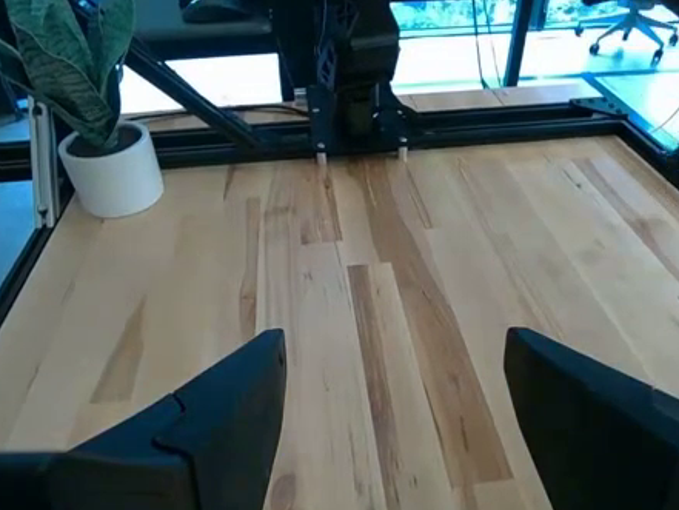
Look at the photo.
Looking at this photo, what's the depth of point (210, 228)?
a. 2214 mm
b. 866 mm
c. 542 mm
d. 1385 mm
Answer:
c. 542 mm
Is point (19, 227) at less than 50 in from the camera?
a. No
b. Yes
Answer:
b. Yes
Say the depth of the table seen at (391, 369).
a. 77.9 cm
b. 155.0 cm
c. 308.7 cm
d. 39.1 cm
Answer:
d. 39.1 cm
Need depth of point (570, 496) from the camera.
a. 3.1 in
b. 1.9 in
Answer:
a. 3.1 in
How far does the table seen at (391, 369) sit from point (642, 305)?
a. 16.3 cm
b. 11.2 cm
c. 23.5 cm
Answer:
c. 23.5 cm
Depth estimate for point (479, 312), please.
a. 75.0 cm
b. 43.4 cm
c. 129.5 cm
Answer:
b. 43.4 cm
